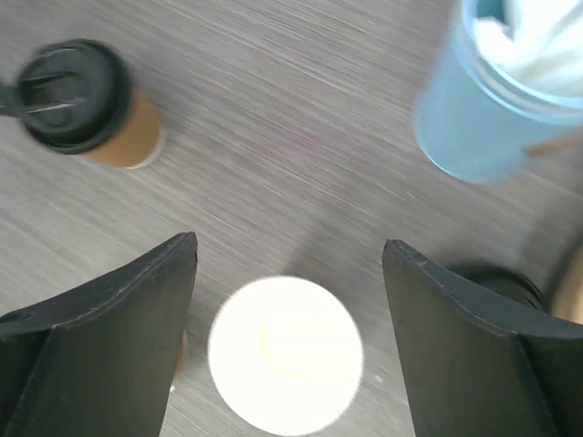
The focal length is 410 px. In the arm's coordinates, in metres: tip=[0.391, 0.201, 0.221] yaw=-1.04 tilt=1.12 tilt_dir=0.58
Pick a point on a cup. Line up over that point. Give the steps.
Cup: at (77, 100)
Where the gripper would land: (319, 278)
Gap right in the image: about -0.163 m
Gap up in the image: about 0.116 m
Image right, in the arm's axes = (cos(yaw), sin(yaw)) = (cos(-1.04), sin(-1.04)) = (0.506, -0.862)
Image up, in the arm's axes = (-sin(yaw), cos(yaw)) = (0.862, 0.506)
Move = gap right * image right + gap up * image up = -0.163 * (0.506, -0.862) + 0.116 * (0.862, 0.506) = (0.018, 0.199) m
Goal = tip + move = (0.391, 0.201) + (0.018, 0.199) = (0.409, 0.400) m
Distance to move = sqrt(0.018^2 + 0.199^2) = 0.200 m
Lined up before moving (within 0.02 m)? 0.200 >= 0.02, so no
